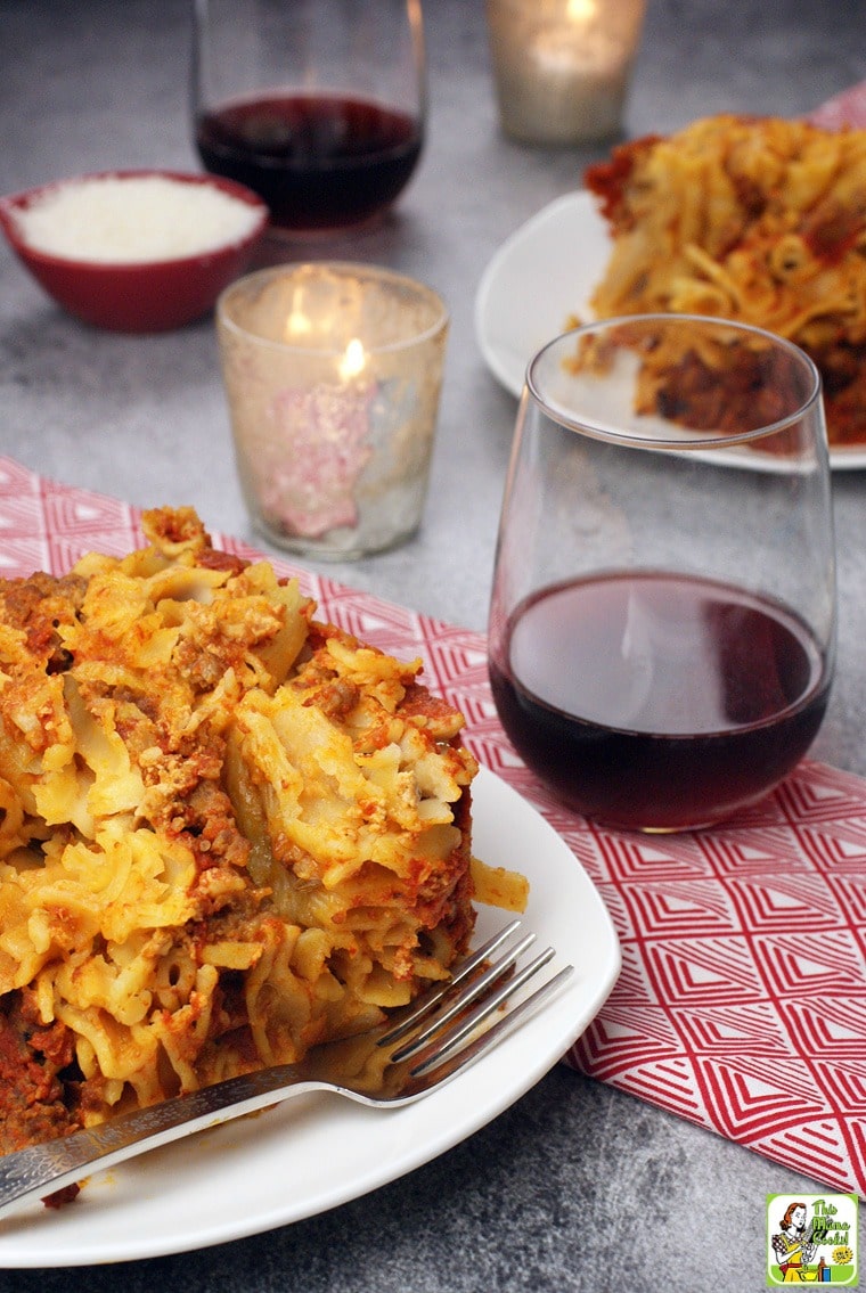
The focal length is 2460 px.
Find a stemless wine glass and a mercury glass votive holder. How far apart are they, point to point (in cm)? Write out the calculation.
Stemless wine glass: pixel (663, 567), depth: about 66.0 cm
Mercury glass votive holder: pixel (333, 402), depth: about 78.4 cm
Offset across the image: about 11.0 cm
Depth offset = 78.4 - 66.0 = 12.4 cm
Distance = sqrt(offset across the image^2 + depth offset^2) = sqrt(11.0^2 + 12.4^2) = 16.6 cm
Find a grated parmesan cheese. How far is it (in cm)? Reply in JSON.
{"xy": [135, 220], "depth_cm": 95.2}
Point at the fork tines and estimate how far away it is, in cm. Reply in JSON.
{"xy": [472, 1004], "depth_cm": 55.4}
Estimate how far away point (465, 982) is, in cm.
56.1
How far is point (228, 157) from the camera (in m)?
1.01
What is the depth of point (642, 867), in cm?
64.9
